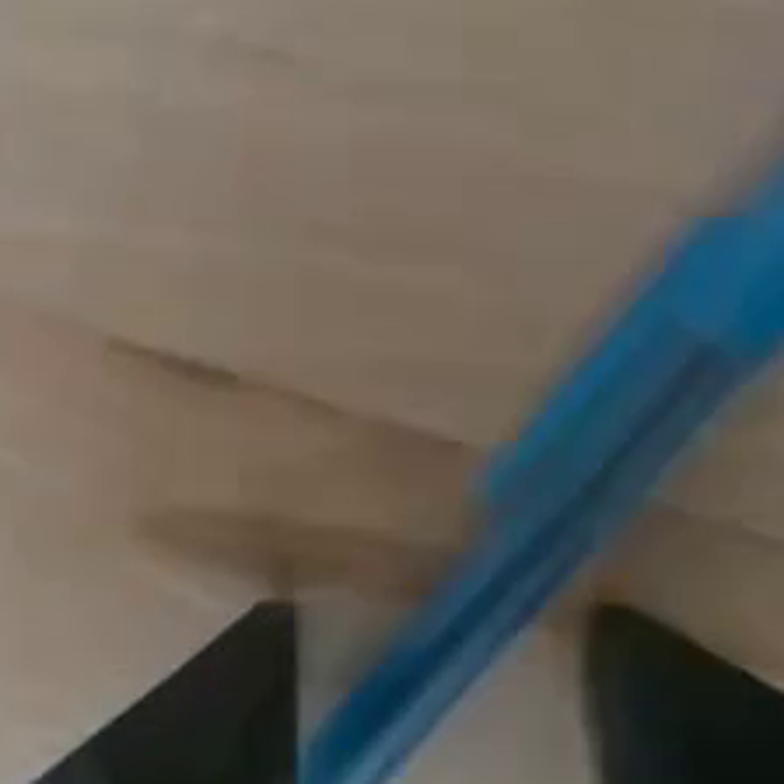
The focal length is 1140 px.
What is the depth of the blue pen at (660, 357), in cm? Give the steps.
Real span ≈ 1.3 cm
Endpoints: (614, 315), (720, 412)
Span in pixels = √((720 − 614)² + (412 − 315)²) = 144 px
Depth = focal length × real span / span in pixels = 1140 × 1.3 / 144 = 10.3 cm
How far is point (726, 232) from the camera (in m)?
0.09
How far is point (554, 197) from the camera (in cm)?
9.3
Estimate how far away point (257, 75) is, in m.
0.09
